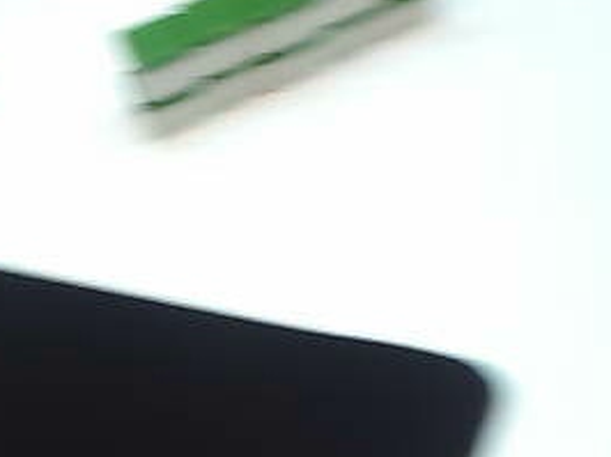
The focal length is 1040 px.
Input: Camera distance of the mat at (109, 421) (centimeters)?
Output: About 39.3 centimeters.
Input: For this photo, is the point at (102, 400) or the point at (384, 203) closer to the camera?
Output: The point at (102, 400), it seems.
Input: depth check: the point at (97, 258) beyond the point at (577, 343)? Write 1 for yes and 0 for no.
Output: 1
